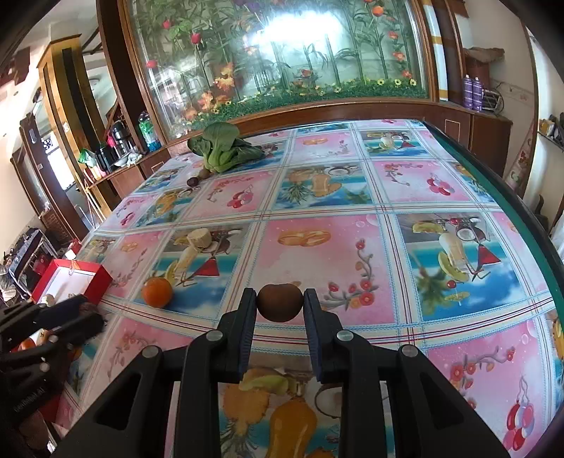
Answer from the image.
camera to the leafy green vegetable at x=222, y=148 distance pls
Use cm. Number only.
38.1

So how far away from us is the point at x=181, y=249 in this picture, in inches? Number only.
9.8

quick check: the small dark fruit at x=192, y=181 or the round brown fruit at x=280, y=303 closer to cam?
round brown fruit

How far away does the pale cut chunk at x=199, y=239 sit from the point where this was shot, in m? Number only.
0.229

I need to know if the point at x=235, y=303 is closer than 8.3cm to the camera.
No.

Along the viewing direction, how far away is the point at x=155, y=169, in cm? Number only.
127.9

